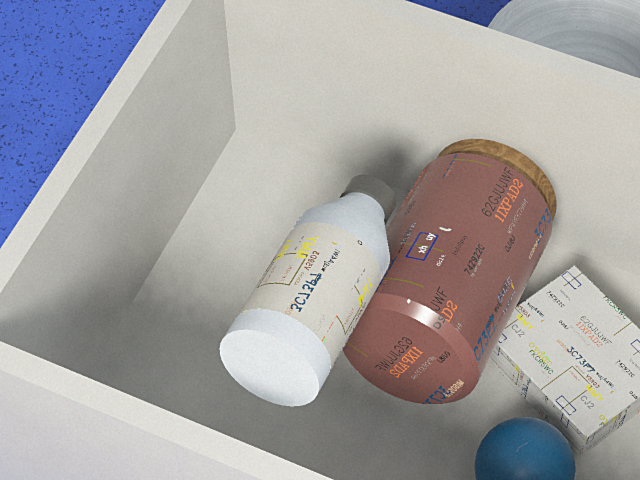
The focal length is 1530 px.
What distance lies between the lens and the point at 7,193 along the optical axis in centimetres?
101.1

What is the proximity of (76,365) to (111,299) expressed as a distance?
0.150ft

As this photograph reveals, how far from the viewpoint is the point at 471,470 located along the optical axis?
89.8 centimetres

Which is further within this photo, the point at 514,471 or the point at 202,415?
the point at 202,415

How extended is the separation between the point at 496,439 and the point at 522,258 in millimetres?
106

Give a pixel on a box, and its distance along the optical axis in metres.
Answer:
(573, 359), 0.905 metres

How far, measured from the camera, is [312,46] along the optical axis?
36.36 inches

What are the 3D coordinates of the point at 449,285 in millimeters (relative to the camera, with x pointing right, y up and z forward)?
(71, -25, 840)

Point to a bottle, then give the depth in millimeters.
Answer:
(312, 296), 779 millimeters

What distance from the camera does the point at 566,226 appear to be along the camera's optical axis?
3.148ft

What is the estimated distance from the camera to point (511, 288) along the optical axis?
87.3cm

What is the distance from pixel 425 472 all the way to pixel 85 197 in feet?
0.840

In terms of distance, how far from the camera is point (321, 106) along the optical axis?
97.0 cm

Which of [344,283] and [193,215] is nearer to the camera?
[344,283]

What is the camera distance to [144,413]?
2.412 ft

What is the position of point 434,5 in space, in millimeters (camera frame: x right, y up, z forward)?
(82, 168, 1096)

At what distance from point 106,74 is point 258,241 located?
17.8cm

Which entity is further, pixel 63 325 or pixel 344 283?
pixel 63 325

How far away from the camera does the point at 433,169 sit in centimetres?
91.3
